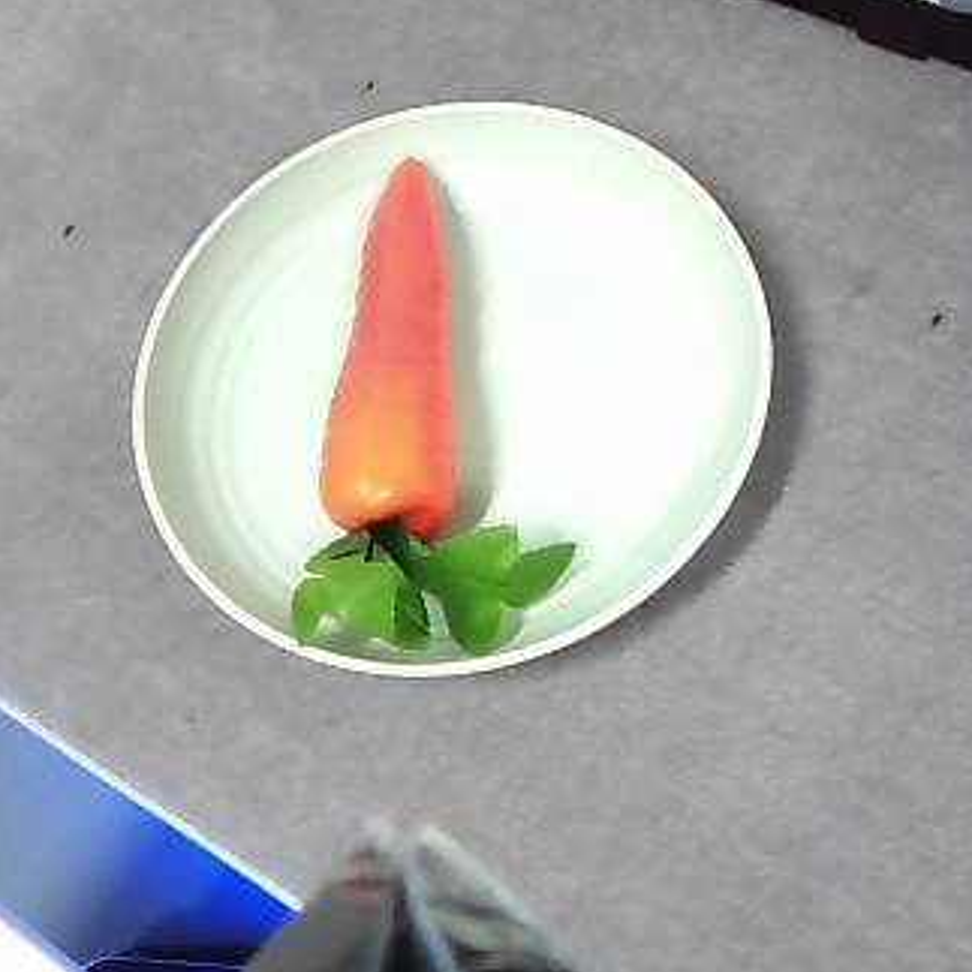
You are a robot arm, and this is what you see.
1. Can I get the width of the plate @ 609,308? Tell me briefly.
In reality, the plate @ 609,308 is 193 mm wide.
